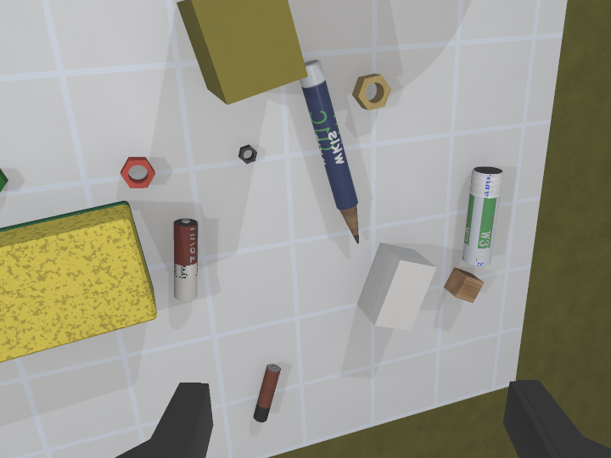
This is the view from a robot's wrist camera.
The gripper is lined up with the nut @ (251,157) once it moves 47 millimeters left and 4 millimeters up.
Right now, the block @ (243,45) is 172 millimeters from the gripper tips.
For the fingers to line up with the block @ (395,287), the hand should shift 46 millimeters right.
Along the gripper's pointing direction, the point at (372,42) lies ahead of the fingertips by 238 millimeters.
The distance separating the marker from the fingertips is 214 millimeters.
Relative to where the gripper currently aims, the nut @ (379,95) lies 31 millimeters right and 38 millimeters up.
